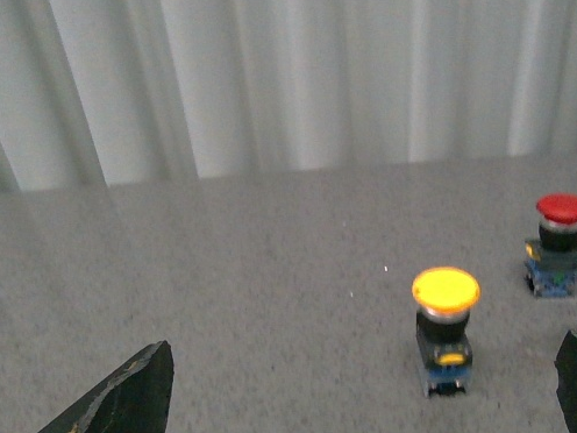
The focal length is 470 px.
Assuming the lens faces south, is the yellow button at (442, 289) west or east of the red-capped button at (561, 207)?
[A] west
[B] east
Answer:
B
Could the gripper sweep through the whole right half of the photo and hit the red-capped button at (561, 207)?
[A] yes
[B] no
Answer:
A
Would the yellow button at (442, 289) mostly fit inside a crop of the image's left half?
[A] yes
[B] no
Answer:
B
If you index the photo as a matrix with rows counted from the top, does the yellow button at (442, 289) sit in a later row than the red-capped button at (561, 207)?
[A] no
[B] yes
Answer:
B
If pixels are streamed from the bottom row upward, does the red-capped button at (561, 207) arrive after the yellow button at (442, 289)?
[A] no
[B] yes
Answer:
B
